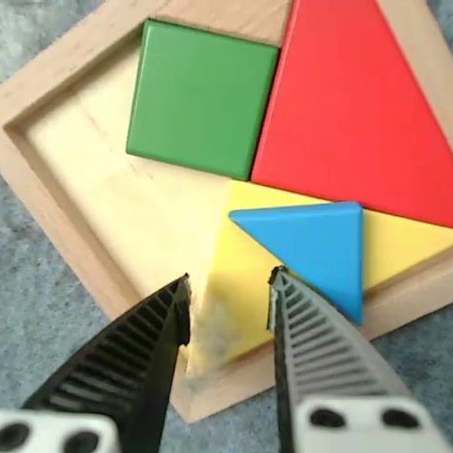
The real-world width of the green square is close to 3.5 cm.
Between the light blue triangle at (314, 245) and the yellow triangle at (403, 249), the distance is 2.6 cm.
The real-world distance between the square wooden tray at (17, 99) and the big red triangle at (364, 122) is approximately 9.4 cm.
